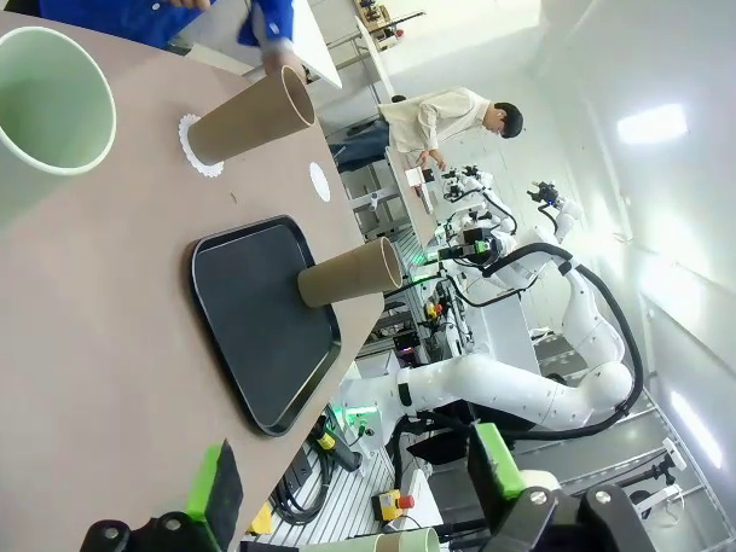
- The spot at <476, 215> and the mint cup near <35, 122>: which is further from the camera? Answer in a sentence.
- Comparing how far the spot at <476, 215> and the mint cup near <35, 122> are from the camera, the farther is the spot at <476, 215>.
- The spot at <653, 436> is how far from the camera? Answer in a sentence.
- Along the camera's viewing axis, the spot at <653, 436> is 322 centimetres out.
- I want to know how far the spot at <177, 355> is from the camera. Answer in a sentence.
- From where the picture was taken, the spot at <177, 355> is about 41 centimetres away.
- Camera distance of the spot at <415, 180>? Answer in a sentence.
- The spot at <415, 180> sits 264 centimetres from the camera.
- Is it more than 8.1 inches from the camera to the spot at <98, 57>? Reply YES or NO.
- YES
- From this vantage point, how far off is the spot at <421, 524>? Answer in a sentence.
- Along the camera's viewing axis, the spot at <421, 524> is 113 centimetres out.
